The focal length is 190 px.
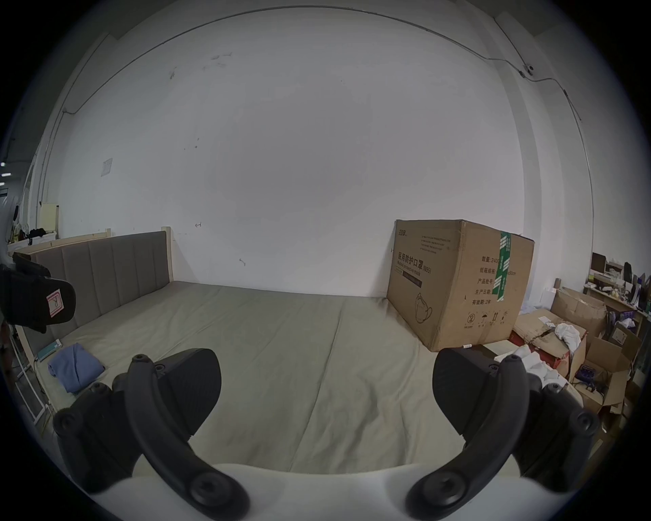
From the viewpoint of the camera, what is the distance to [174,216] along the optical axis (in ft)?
3.400

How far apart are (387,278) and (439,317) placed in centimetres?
57.5

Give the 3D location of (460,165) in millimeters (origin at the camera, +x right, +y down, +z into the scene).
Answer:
(933, -657, 1011)

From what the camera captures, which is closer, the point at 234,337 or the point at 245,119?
the point at 234,337

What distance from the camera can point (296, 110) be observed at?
0.948 metres

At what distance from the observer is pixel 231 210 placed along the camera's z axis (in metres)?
1.054

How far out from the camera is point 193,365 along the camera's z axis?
6.2cm

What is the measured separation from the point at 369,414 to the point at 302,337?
15.03 inches

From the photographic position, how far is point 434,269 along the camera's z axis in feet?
2.220

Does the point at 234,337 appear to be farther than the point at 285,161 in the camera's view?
No

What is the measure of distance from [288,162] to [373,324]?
0.977 meters

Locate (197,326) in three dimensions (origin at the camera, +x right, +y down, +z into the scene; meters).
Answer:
(-0.504, 0.261, 0.626)

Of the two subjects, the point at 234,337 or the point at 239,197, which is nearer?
the point at 234,337

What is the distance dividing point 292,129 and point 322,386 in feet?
4.119

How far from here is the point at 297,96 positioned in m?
0.926

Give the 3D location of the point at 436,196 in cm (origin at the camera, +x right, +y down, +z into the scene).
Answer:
(71.5, -41.0, 106.2)

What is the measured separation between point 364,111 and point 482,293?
1.182 metres

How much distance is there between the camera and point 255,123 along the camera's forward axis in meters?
0.955

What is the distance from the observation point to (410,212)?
42.80 inches

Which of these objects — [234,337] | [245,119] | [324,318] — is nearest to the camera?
[234,337]

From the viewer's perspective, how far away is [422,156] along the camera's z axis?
1.013 metres

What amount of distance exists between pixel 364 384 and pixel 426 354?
28.7 cm

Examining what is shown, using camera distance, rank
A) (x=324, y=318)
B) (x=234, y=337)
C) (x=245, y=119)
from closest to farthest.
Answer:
(x=234, y=337)
(x=324, y=318)
(x=245, y=119)
